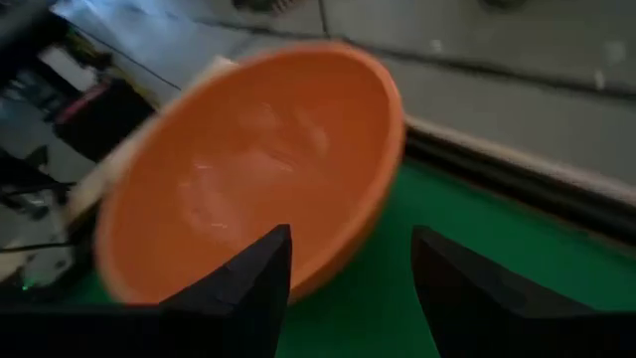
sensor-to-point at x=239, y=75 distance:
253 millimetres.
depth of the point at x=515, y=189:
217 millimetres.
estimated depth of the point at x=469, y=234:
215 millimetres.
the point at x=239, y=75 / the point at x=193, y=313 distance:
238 millimetres.
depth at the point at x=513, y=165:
216 millimetres.
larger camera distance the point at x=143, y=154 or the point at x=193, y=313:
The point at x=143, y=154.
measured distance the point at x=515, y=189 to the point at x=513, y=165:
16 millimetres.
